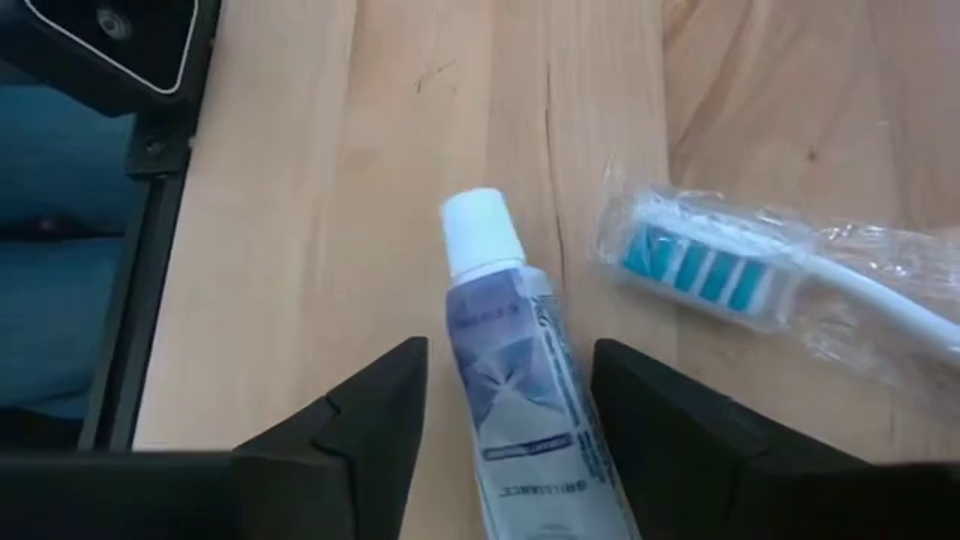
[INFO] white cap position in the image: (482, 234)
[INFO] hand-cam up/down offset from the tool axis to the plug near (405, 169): plug not found
